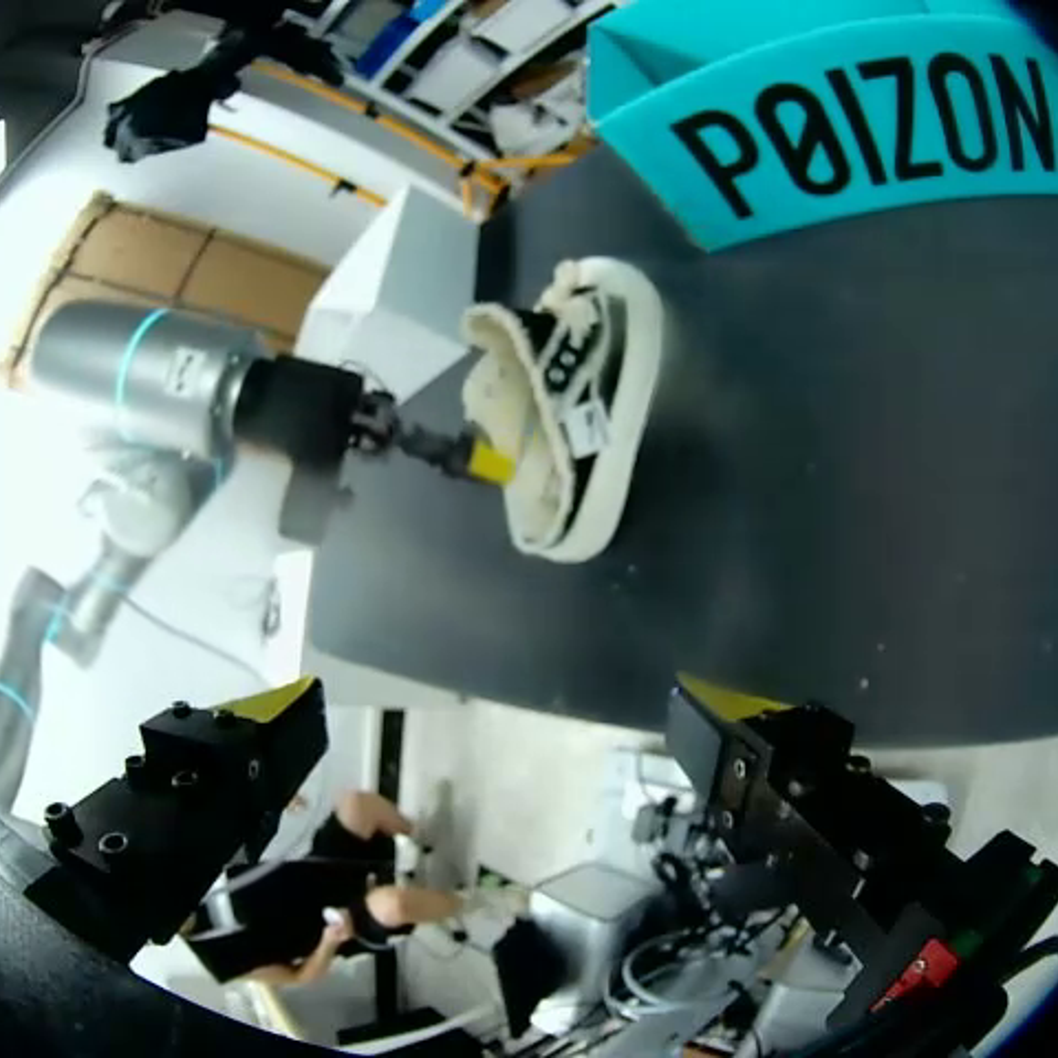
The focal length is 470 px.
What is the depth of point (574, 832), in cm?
109.4
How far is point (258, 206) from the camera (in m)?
1.457
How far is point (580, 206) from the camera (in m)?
0.468
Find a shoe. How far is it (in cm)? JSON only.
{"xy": [558, 391], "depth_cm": 30.2}
